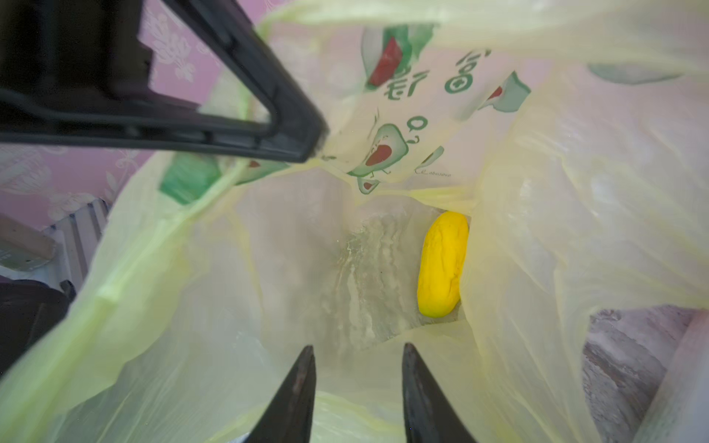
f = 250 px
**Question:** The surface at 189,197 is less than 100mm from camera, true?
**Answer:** yes

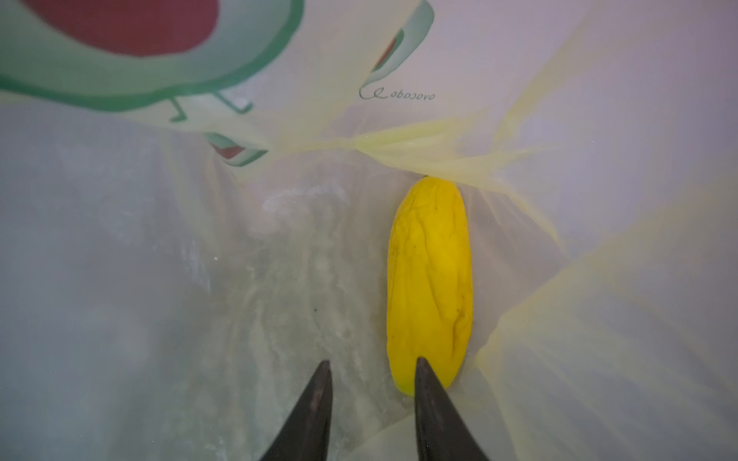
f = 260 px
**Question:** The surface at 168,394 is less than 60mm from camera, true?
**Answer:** no

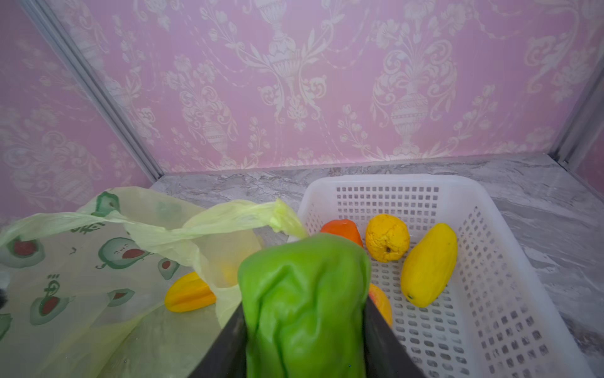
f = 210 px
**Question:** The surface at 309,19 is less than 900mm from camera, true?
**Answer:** yes

